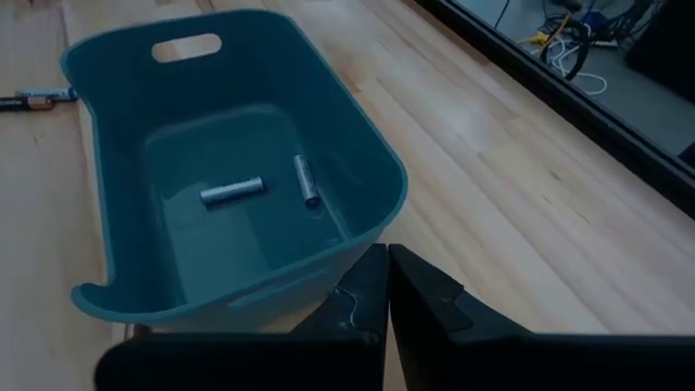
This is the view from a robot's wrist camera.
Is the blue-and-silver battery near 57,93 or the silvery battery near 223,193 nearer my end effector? The silvery battery.
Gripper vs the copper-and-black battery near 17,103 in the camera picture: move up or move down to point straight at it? Up.
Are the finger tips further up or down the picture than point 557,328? Up.
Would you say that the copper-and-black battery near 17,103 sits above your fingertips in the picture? Yes.
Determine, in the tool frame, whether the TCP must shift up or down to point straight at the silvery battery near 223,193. Down.
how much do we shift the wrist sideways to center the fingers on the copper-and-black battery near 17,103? Left: 28.1 cm.
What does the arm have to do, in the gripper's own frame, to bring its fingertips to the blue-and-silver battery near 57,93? Left: 25.8 cm / up: 3.4 cm / forward: 20.9 cm.
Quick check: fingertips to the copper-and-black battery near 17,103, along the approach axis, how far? About 19.6 cm.
